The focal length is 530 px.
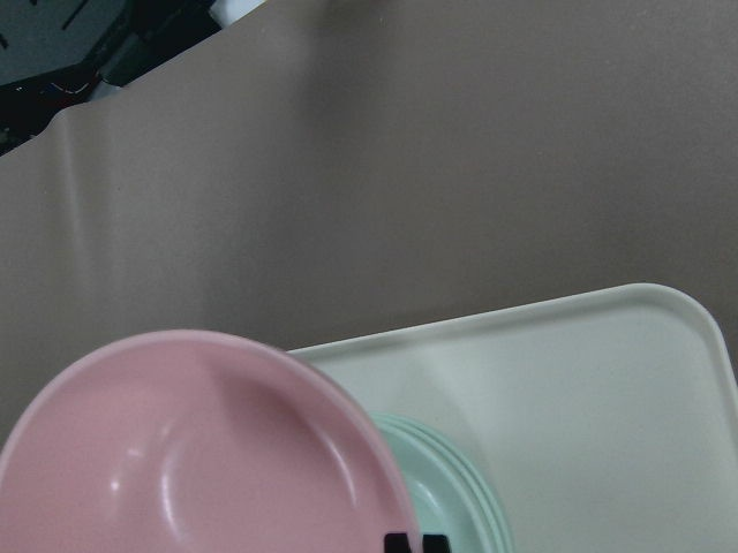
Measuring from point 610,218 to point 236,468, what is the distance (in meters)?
0.23

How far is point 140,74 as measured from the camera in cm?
50.2

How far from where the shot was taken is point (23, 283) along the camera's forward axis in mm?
532

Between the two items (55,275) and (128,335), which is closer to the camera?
(128,335)

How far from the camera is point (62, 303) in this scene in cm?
49.9

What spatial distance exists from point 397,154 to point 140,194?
248 millimetres

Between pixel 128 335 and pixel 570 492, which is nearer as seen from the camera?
pixel 570 492

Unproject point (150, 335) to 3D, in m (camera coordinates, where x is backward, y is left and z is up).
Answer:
(-0.195, 0.080, -0.022)

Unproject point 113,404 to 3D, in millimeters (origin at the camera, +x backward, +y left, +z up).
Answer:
(-200, 96, -49)

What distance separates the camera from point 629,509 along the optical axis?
0.869 ft

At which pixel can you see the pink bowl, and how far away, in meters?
(197, 462), 0.206 meters

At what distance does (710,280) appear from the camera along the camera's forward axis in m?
0.26

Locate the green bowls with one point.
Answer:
(461,497)

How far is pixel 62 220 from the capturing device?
1.689ft

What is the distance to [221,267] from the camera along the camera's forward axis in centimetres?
41.3

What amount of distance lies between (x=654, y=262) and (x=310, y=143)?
0.24 meters

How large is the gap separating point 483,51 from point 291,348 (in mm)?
234

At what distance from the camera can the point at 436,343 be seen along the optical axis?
323mm

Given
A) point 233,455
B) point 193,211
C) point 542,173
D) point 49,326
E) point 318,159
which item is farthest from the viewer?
point 49,326
